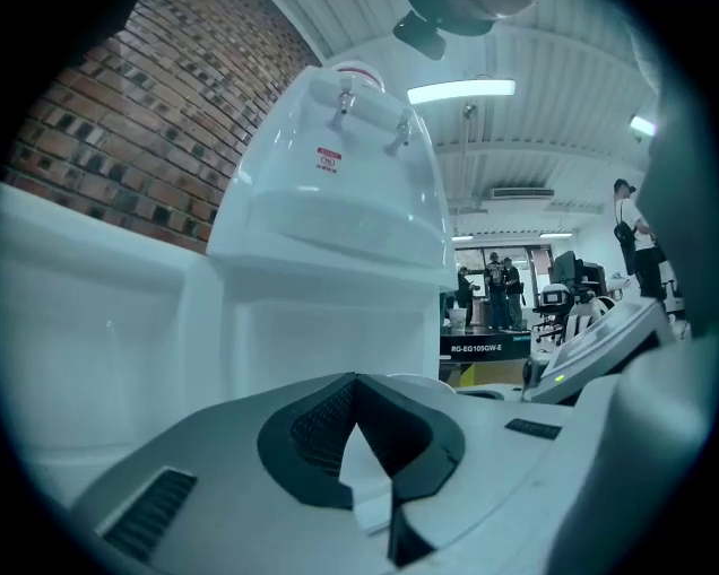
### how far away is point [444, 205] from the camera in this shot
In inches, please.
9.6 in

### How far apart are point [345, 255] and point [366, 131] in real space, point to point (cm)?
26.1 cm

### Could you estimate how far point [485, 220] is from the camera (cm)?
358.1 cm

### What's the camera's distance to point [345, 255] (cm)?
14.1 cm

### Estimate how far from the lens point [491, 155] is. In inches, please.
70.8 in

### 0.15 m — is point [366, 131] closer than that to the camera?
no

